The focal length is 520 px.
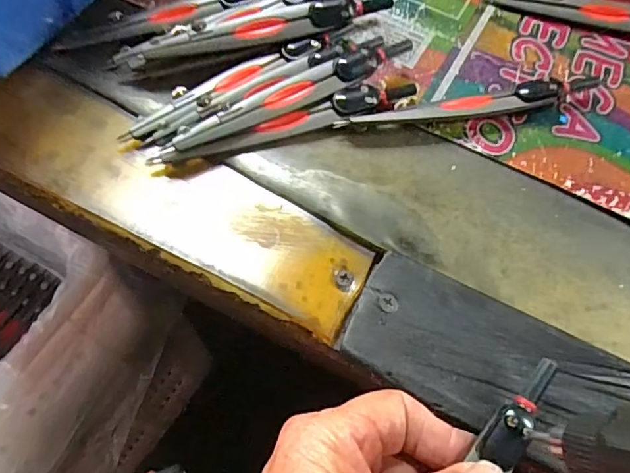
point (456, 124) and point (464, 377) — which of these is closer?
point (464, 377)

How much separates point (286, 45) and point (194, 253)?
0.119m

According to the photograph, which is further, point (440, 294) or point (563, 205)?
point (563, 205)

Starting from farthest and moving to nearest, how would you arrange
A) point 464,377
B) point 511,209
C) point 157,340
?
point 157,340, point 511,209, point 464,377

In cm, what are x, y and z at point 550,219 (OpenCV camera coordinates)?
(10.6, -0.8, 24.2)

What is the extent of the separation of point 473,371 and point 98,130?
0.200 metres

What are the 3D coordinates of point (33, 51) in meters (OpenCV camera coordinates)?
(-0.142, -0.094, 0.260)

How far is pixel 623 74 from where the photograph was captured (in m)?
0.280

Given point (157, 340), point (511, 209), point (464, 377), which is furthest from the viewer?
point (157, 340)

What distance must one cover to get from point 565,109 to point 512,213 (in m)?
0.069

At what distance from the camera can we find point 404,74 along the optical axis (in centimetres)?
27.5

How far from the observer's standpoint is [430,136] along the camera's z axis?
258mm

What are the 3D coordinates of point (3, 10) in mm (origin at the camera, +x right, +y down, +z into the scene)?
(-141, -102, 232)

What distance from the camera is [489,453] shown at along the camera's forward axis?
182mm

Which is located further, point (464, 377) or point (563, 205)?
point (563, 205)

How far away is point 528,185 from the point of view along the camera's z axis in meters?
0.248

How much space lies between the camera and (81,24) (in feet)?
0.886

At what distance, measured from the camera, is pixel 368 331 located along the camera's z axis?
0.678 ft

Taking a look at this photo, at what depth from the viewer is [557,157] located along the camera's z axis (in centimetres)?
25.4

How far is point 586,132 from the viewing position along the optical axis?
0.262 meters

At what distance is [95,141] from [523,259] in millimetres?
203

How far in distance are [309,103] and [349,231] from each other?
0.067m

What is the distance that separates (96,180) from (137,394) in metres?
0.235
